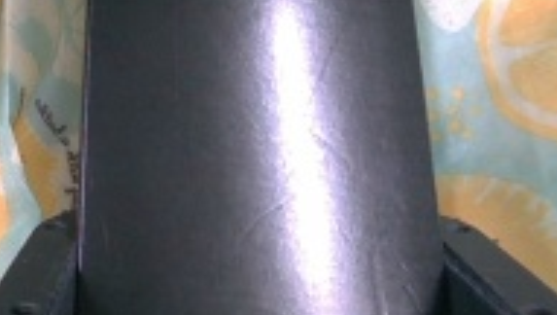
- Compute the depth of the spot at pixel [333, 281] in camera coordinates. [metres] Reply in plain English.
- Roughly 0.09 metres.
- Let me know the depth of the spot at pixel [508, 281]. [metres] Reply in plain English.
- It's about 0.09 metres away.
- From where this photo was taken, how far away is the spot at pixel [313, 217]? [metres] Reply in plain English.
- I'd estimate 0.10 metres.
